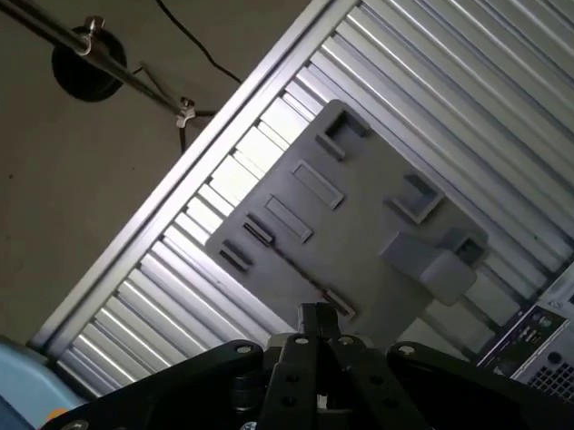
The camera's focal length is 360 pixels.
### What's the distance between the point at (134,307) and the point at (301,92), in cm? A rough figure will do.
~29 cm

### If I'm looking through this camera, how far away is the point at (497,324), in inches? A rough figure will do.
~15 in

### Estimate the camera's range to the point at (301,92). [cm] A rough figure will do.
~37 cm

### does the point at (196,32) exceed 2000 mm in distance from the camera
Nope

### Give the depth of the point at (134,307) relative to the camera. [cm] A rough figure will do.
~38 cm

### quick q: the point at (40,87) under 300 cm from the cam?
Yep

